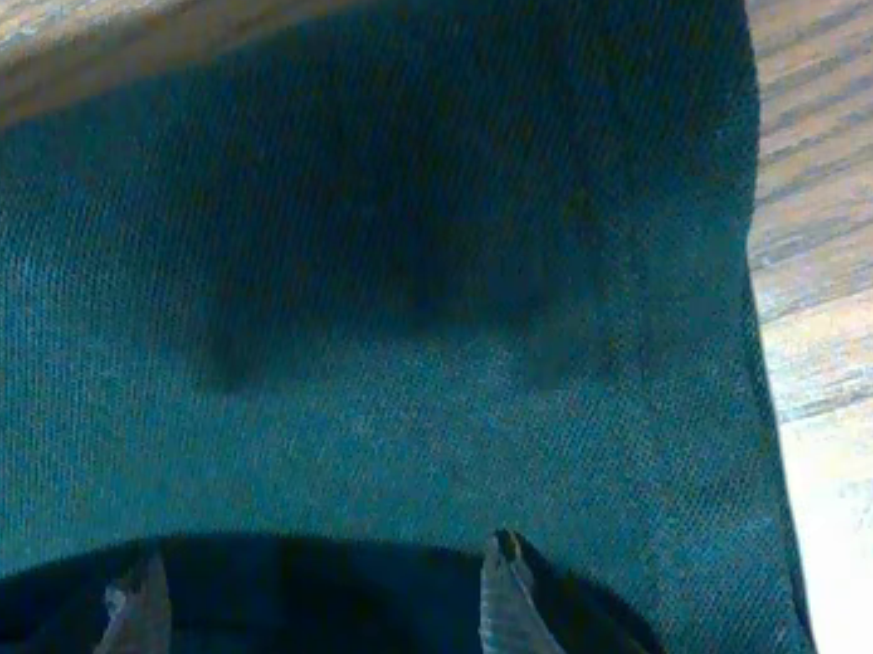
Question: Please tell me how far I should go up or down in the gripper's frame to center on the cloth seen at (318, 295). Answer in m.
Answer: You'd move 0.022 metres up.

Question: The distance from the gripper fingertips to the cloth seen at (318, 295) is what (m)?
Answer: It's 0.045 metres.

